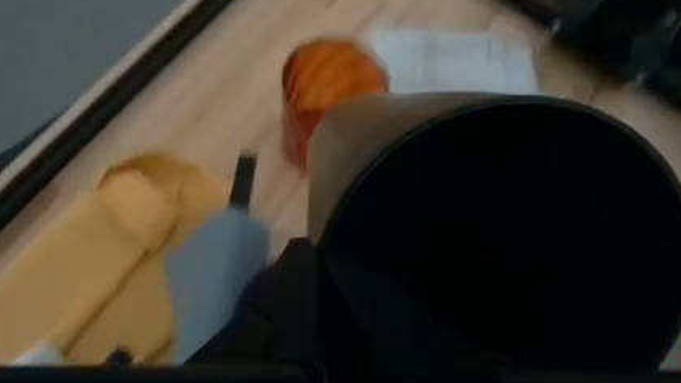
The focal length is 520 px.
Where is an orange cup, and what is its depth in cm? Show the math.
Pixel: (332, 71)
Endpoints: (282, 125), (363, 49)
Span in the image = √((363 − 282)² + (125 − 49)²) = 111 px
Actual span ≈ 9.6 cm
Distance from the camera = focal length × actual span ÷ span in the image = 520 × 9.6 ÷ 111 = 45.0 cm
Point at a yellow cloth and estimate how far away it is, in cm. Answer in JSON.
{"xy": [78, 298], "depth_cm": 44.3}
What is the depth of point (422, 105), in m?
0.114
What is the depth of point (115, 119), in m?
0.520
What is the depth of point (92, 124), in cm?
50.3
